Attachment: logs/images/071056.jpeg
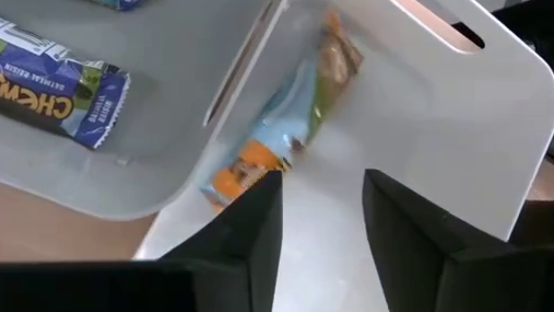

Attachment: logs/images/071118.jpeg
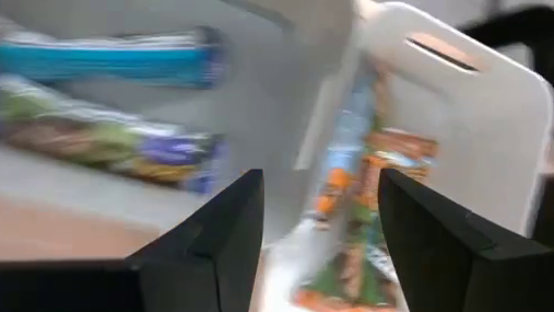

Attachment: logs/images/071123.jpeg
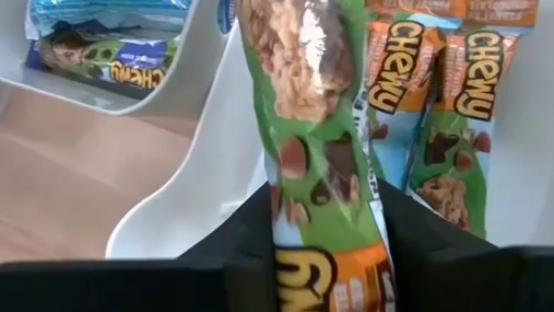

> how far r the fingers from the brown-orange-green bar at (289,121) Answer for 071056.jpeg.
I'd put it at 75 mm.
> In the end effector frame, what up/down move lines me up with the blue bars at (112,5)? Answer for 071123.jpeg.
Nudge it 47 mm up.
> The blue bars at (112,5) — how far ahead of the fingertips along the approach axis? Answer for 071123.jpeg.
Estimated 109 mm.
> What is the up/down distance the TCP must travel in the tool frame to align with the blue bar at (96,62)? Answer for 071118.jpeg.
Go 19 mm up.
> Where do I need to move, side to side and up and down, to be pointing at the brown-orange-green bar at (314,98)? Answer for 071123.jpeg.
Roughly 6 mm left and 38 mm up.
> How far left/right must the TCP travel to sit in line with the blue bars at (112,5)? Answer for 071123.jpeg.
109 mm left, more or less.
